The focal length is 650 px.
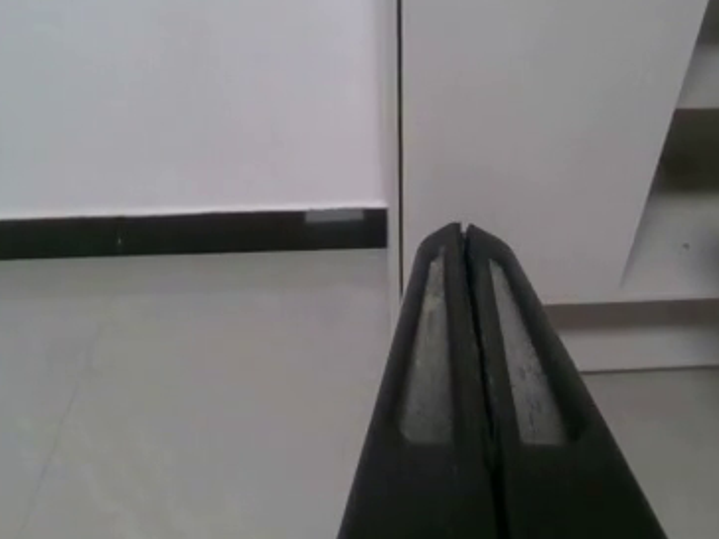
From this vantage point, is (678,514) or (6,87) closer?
(678,514)

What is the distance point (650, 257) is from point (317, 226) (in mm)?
510

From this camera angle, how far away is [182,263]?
1.073m

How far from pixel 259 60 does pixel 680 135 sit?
626 millimetres

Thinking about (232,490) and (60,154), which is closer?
(232,490)

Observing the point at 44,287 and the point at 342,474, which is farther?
the point at 44,287

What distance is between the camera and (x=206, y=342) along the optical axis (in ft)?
3.141

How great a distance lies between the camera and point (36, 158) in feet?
3.205

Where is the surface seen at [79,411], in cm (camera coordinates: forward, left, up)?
(87.8, 36.8, -18.8)

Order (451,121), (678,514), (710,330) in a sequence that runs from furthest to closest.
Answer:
1. (710,330)
2. (678,514)
3. (451,121)

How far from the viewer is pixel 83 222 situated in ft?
3.410

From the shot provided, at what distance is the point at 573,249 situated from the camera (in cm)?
72.8

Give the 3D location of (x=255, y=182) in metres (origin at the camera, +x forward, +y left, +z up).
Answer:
(1.010, 0.159, 0.134)

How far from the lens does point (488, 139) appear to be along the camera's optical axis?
63.0 cm

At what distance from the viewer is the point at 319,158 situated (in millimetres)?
985

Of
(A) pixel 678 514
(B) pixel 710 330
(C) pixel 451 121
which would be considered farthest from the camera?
(B) pixel 710 330

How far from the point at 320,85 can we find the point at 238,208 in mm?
246

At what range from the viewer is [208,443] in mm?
836

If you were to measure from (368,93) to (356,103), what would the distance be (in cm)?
3.6

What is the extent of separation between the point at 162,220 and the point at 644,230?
0.725m

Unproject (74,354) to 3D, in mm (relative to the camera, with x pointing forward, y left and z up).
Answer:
(946, 405, -121)

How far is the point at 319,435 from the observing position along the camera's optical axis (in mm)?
840

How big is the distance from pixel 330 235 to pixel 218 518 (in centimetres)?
47.5
